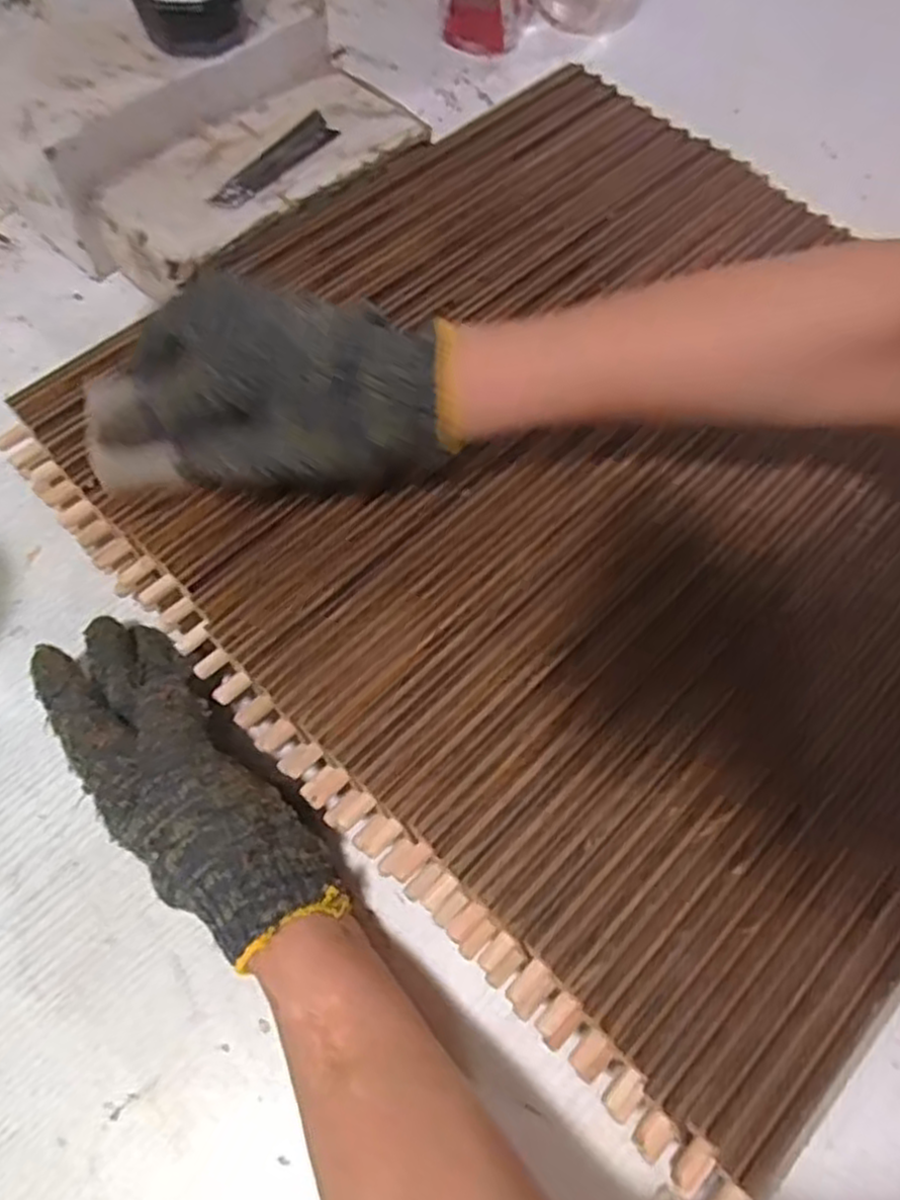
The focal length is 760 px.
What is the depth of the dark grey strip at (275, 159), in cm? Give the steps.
Edge pixels: (221, 207), (326, 122)
Physical size ≈ 8.5 cm
Apparent size = √((326 - 221)² + (207 - 122)²) = 135 px
Depth = focal length · physical size / apparent size = 760 · 8.5 / 135 = 47.9 cm
